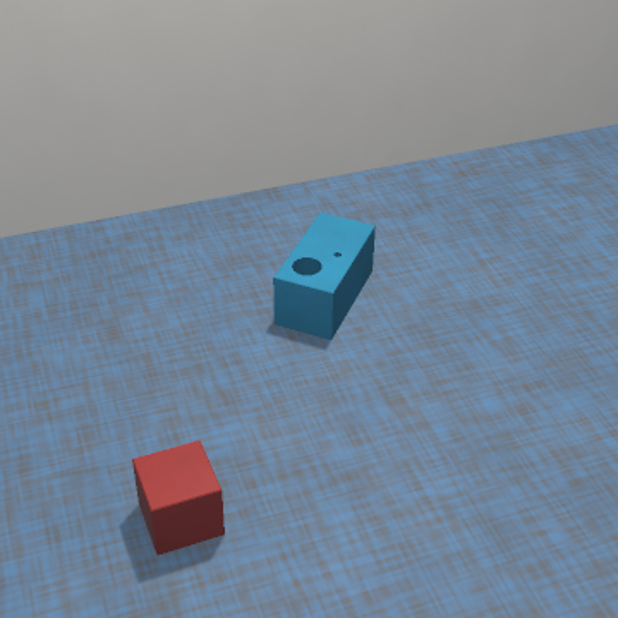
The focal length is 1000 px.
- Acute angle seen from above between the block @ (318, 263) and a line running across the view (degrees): 68
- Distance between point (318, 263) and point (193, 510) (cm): 20.9
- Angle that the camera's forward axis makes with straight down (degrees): 50
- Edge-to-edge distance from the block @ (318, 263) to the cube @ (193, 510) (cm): 14.2
